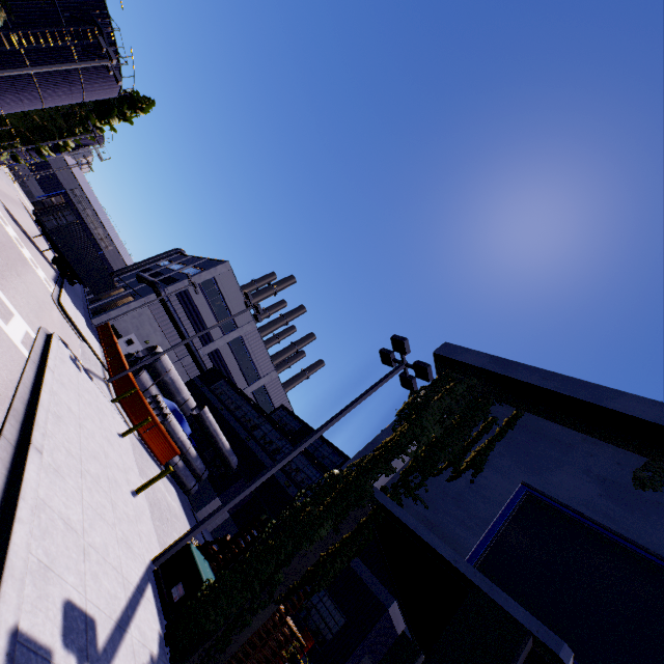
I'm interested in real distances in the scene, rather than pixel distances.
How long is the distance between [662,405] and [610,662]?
5142mm

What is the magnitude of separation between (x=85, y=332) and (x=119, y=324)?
12780mm

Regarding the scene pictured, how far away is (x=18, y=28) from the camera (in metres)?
21.8

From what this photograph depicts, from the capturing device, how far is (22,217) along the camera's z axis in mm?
31562

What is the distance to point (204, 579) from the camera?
764cm

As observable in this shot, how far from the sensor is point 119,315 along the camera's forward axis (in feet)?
106

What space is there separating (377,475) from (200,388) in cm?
3009

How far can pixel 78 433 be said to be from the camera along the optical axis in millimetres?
9016

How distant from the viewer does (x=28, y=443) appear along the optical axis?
6180mm

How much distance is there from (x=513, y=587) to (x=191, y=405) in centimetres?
2660

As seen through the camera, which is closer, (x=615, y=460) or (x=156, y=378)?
(x=615, y=460)

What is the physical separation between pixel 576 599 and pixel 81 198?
286 feet

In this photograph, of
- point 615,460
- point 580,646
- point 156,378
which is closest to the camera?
point 580,646

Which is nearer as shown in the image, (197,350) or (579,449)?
(579,449)

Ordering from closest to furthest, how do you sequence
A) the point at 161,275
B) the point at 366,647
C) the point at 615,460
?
the point at 615,460 → the point at 366,647 → the point at 161,275

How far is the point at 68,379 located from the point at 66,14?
89.8 feet

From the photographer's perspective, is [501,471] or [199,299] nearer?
[501,471]

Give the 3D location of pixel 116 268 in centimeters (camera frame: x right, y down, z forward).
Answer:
(-4677, -1386, 7212)

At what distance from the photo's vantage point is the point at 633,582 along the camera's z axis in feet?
19.6

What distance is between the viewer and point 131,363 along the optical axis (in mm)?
27031

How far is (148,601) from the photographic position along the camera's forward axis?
6.91 meters

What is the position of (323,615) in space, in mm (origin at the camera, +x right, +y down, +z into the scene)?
(-387, 12466, 14586)

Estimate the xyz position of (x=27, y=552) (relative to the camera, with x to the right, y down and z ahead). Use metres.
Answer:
(-3.96, 2.87, 4.32)
